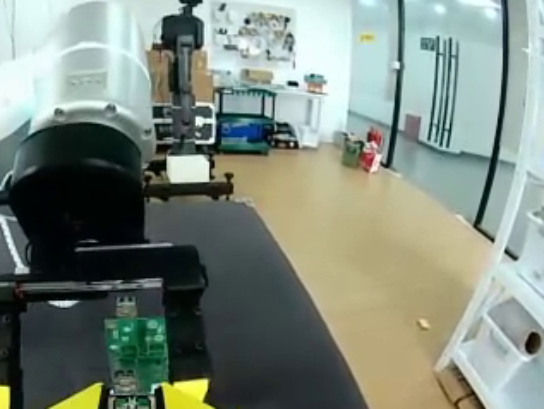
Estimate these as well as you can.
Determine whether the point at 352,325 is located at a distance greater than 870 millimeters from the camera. yes
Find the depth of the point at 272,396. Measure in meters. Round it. 0.38 meters
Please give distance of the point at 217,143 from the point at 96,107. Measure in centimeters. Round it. 384 centimeters
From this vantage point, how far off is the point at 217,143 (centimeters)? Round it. 397 centimeters
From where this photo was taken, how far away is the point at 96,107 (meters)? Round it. 0.21 meters
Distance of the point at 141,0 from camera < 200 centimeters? no
